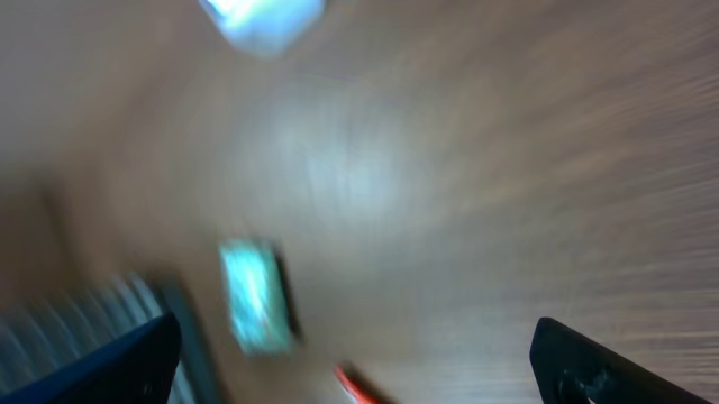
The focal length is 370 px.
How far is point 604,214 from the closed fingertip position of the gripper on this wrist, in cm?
23.2

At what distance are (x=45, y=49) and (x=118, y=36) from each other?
0.100 meters

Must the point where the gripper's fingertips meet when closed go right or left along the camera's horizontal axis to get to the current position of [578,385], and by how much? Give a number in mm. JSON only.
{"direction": "right", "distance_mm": 47}

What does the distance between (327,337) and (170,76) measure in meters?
0.390

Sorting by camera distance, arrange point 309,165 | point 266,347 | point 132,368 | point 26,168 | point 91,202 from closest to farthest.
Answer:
point 132,368 < point 309,165 < point 266,347 < point 91,202 < point 26,168

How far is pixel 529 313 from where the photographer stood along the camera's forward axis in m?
0.289

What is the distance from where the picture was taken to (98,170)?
639 mm

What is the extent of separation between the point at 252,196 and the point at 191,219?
0.136 meters

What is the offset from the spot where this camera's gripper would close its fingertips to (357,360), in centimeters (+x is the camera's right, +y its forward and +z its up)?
(0.2, 30.0, -13.9)

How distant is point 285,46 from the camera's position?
0.369m

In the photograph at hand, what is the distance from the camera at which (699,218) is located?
22.3 centimetres

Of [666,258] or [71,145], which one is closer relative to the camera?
[666,258]

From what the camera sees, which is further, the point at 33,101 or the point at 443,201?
the point at 33,101

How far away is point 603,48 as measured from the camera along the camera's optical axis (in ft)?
0.763

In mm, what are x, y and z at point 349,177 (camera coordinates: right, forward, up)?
(-6, 356, 22)

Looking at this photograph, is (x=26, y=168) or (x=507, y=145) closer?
(x=507, y=145)

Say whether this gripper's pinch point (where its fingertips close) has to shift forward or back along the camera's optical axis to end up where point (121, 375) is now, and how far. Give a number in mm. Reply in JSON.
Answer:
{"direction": "back", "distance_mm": 23}

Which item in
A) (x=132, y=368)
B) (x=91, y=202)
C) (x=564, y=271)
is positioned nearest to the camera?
(x=132, y=368)

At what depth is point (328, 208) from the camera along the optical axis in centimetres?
37.7

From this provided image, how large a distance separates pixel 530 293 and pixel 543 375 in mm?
218

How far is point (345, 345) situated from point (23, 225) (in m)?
0.826

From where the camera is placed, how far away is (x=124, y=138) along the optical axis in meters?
0.572

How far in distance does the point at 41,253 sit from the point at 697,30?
109.4 cm

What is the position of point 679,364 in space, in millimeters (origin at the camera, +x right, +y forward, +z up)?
(217, 243, -110)

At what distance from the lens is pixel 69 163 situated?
0.699 metres

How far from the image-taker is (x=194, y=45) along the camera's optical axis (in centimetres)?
44.2

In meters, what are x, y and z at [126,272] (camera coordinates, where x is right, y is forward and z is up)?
(-0.415, 0.654, -0.129)
